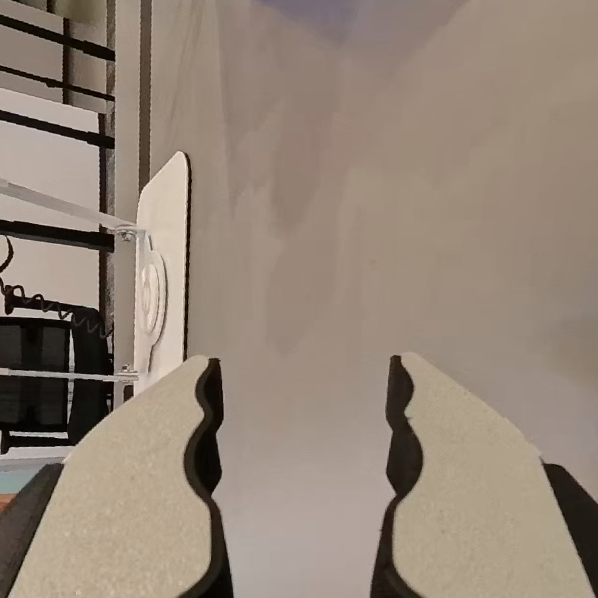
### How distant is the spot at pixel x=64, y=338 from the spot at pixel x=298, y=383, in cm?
Roughly 225.6 centimeters in a straight line.

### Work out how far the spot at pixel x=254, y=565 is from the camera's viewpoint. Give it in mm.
I'd say 287 millimeters.

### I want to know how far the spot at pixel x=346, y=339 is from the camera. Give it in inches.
9.1 inches from the camera.

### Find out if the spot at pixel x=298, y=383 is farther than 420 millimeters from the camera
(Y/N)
N

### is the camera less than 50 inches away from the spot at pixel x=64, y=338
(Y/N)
N

